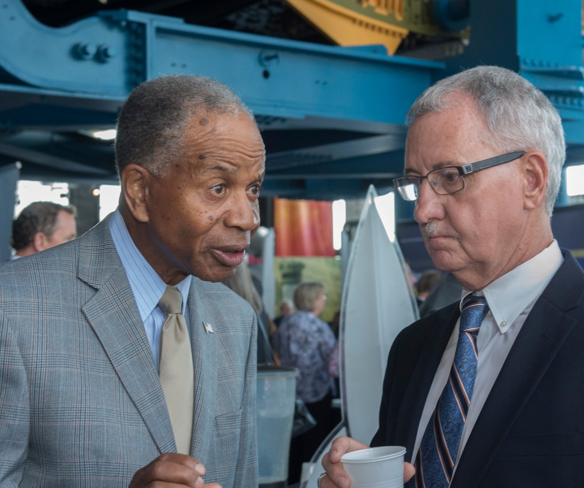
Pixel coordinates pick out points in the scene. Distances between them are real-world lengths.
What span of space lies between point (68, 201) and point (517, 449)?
31.7 feet

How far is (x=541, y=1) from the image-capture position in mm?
5149

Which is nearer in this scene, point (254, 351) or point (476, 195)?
point (476, 195)

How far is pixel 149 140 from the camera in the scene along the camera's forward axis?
5.47 feet

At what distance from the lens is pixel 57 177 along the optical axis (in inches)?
350

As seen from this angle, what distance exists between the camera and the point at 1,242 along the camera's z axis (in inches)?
199

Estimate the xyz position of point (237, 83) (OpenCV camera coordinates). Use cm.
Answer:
(-36, -106, 516)

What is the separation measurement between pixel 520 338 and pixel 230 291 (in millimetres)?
783

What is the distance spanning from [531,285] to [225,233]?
2.18 feet

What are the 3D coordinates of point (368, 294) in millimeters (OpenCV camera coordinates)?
(299, 195, 3001)

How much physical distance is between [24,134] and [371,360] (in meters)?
5.87

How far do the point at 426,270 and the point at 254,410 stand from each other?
7.37 meters

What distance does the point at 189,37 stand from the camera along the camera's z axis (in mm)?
4976

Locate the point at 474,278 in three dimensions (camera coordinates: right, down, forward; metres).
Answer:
(0.40, 0.08, 1.71)

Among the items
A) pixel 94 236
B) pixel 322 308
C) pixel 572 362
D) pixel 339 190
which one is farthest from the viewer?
pixel 339 190

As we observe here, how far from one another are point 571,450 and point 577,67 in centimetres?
442

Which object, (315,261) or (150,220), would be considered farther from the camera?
(315,261)

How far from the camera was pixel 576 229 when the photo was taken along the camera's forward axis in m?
6.86

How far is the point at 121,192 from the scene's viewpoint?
1.75 meters

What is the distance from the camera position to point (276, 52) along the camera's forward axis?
17.4 ft

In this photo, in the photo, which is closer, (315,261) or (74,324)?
(74,324)

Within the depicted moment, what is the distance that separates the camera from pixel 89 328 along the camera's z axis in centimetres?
160

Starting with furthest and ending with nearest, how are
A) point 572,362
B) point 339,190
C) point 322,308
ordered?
point 339,190, point 322,308, point 572,362
